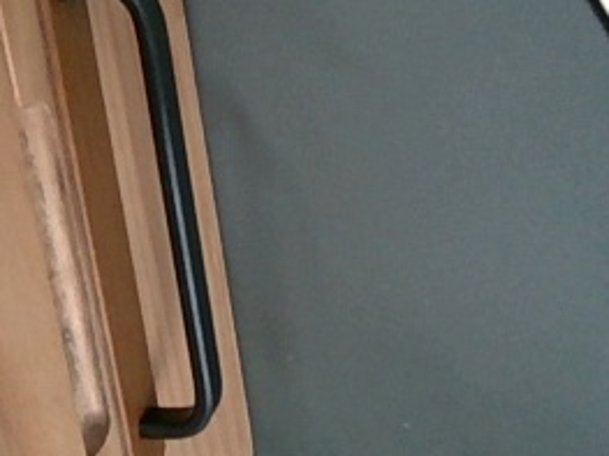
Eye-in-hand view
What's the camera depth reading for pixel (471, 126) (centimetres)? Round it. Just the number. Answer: 41
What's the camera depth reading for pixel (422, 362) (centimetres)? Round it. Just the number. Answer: 45
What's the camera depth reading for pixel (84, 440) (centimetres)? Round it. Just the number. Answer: 29
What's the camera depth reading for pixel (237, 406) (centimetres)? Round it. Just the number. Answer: 47
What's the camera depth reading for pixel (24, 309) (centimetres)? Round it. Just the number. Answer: 25
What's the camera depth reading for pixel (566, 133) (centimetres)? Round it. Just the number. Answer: 40
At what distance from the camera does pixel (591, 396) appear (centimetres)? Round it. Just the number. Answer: 44
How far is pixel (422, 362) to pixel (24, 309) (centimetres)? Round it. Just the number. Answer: 25
